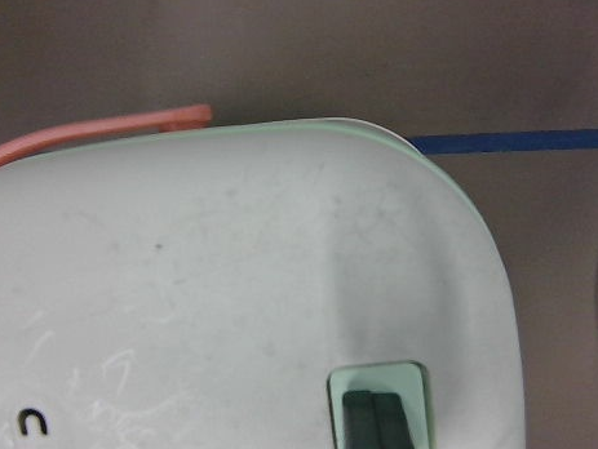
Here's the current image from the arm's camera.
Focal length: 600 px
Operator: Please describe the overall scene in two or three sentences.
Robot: A large, white, rounded object with pale green trim fills much of the view, with a coral-coloured handle-like piece along its upper edge. A pale green panel holding a dark piece is set near the bottom of the object, and a small dark curved mark appears at the lower left. The object rests against a brownish-grey background crossed by a blue strip on the right.
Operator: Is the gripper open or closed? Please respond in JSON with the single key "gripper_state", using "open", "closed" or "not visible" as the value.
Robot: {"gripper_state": "not visible"}
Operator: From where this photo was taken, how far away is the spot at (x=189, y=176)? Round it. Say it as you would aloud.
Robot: Six inches
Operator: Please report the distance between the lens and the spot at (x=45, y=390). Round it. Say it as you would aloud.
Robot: Six inches
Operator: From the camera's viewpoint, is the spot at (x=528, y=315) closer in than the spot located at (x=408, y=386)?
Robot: Nope
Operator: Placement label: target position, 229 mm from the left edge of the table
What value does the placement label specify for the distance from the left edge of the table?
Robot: 229 mm
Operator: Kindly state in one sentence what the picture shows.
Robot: The picture shows a close view of a white, rounded object with pale green edging and a coral-coloured handle-like piece, set against a brownish-grey surface with a blue stripe.
